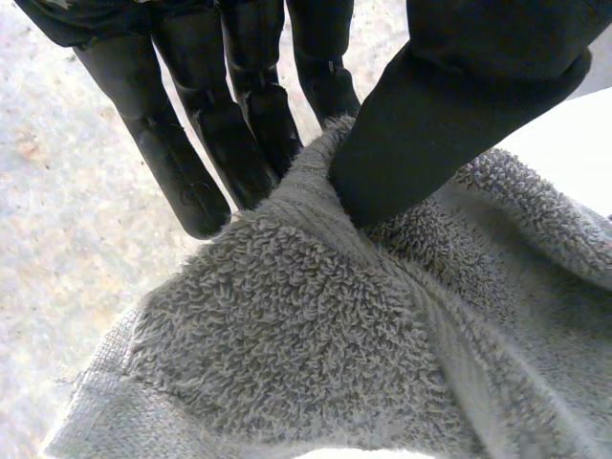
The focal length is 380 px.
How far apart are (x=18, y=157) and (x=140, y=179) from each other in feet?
0.504

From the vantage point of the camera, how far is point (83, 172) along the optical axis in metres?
0.536

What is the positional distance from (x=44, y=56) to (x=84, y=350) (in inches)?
16.45

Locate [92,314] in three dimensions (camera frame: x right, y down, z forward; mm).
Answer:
(-312, 119, 542)

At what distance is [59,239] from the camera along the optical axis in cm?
52.5

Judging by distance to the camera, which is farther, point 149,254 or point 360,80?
point 360,80

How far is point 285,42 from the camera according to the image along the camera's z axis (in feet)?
2.152

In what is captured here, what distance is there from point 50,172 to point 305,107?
16.21 inches

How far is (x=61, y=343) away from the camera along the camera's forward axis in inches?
20.74

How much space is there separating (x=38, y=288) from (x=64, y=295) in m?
0.033

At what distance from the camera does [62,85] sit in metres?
0.525

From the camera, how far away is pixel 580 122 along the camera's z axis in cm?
71.1

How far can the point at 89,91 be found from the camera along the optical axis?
539 millimetres

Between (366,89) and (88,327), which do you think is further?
(366,89)

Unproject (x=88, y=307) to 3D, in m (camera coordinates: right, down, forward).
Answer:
(-0.316, 0.108, 0.539)

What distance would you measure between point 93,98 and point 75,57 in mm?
60

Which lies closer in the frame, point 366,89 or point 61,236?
point 61,236

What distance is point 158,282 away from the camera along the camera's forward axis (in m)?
0.577

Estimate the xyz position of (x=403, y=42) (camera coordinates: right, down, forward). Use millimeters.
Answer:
(194, -384, 752)

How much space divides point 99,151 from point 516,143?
79.6 cm

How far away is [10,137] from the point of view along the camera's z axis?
50.2 cm
